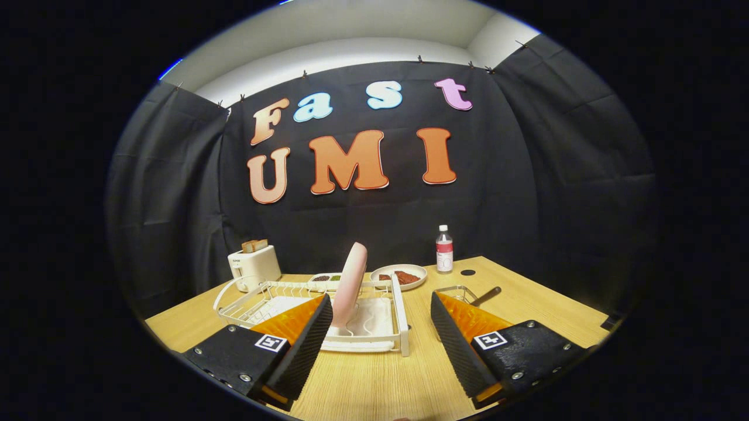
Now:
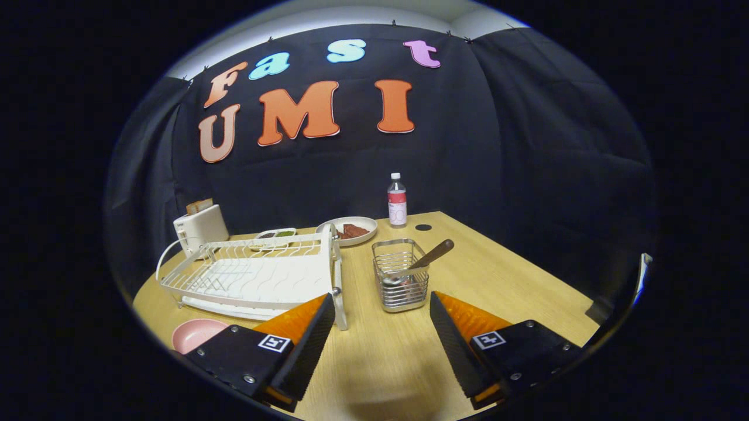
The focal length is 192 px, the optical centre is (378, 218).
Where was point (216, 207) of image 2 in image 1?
[271, 248]
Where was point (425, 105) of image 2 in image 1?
[463, 153]
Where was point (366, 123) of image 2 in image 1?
[412, 175]
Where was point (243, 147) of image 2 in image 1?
[296, 193]
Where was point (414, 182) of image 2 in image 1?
[458, 230]
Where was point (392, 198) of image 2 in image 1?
[440, 248]
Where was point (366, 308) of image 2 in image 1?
[423, 339]
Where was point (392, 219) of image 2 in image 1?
[440, 266]
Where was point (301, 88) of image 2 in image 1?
[348, 137]
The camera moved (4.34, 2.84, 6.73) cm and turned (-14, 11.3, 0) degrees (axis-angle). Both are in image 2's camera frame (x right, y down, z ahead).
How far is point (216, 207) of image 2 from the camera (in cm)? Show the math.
In image 1: (271, 248)
Lens distortion: too large to triangulate
Depth by eye ≈ 52.3 cm
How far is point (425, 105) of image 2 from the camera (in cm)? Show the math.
In image 1: (463, 153)
Lens distortion: too large to triangulate
Depth by eye ≈ 67.0 cm
